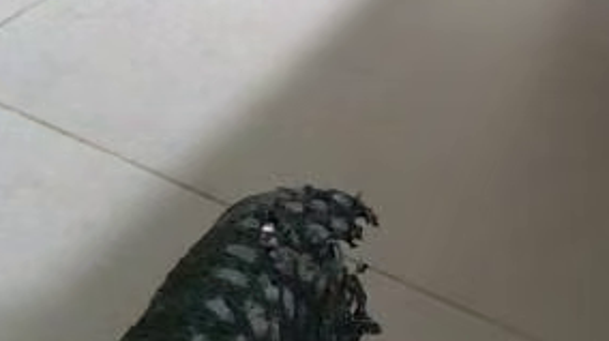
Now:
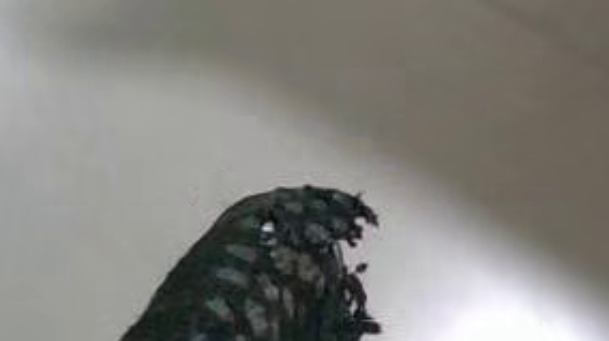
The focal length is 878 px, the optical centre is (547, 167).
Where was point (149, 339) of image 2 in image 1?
on the gripper
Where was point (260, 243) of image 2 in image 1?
on the gripper
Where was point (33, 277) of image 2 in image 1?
out of view
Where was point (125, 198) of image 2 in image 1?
out of view
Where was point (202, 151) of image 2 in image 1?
out of view
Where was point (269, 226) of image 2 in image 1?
on the gripper
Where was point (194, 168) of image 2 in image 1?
out of view
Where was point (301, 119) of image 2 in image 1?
out of view
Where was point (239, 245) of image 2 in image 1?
on the gripper
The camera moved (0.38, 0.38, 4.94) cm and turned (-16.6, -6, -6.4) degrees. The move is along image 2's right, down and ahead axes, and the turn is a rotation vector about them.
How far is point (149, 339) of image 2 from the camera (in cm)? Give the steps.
Match in image 1: it moves with the camera, so can't triangulate
Estimated depth ≈ 6.5 cm
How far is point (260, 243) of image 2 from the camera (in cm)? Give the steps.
Match in image 1: it moves with the camera, so can't triangulate
Estimated depth ≈ 8.0 cm
